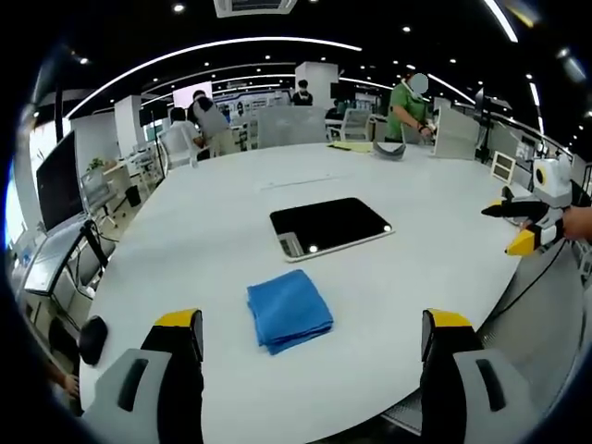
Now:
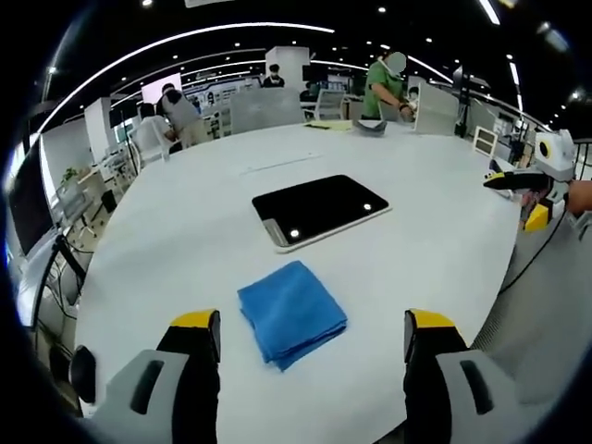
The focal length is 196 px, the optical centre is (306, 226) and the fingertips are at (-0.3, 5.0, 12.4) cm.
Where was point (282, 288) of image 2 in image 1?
[283, 290]
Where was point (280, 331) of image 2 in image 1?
[275, 323]
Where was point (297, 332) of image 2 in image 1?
[288, 326]
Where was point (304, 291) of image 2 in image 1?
[301, 295]
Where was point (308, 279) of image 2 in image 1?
[306, 285]
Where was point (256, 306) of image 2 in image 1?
[260, 301]
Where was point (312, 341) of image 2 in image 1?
[300, 335]
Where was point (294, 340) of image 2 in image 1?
[284, 332]
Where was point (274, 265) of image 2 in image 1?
[280, 271]
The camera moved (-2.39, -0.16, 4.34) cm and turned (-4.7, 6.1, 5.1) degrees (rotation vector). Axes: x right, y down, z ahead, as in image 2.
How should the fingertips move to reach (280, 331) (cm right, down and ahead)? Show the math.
Same point in image 1: (275, 323)
Lens distortion: large, but it has little effect on this depth
Corrected for the turn = (275, 323) rotated by (4.7, -6.1, -5.1) degrees = (263, 309)
Disparity in y = 309 − 331 = -22 px
Pixels from centre = 309 − 226 = 83 px
Depth = (focal length × move down − pixels from centre × move ahead) / disparity = (196 × (-0.16) − 83 × 4.34) / (-22) = (-31.36 − 360.22) / (-22) = -391.58 / (-22) = 17.8 cm
Right of the camera ≈ -2.6 cm
Down from the camera ≈ 10.6 cm
Offset = (right, down, depth) − fingertips = (-2.6, 10.6, 17.8) − (-0.3, 5.0, 12.4) = (-2.3, 5.6, 5.4) cm
Is that point where the fingertips would close? no
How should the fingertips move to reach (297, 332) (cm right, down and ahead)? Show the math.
Same point in image 1: (288, 326)
Lens distortion: large, but it has little effect on this depth
Corrected for the turn = (288, 326) rotated by (4.7, -6.1, -5.1) degrees = (276, 310)
Disparity in y = 310 − 332 = -22 px
Pixels from centre = 310 − 226 = 84 px
Depth = (focal length × move down − pixels from centre × move ahead) / disparity = (196 × (-0.16) − 84 × 4.34) / (-22) = (-31.36 − 364.56) / (-22) = -395.92 / (-22) = 18.0 cm
Right of the camera ≈ -0.9 cm
Down from the camera ≈ 10.8 cm
Offset = (right, down, depth) − fingertips = (-0.9, 10.8, 18.0) − (-0.3, 5.0, 12.4) = (-0.6, 5.8, 5.6) cm
Is that point where the fingertips would close? no
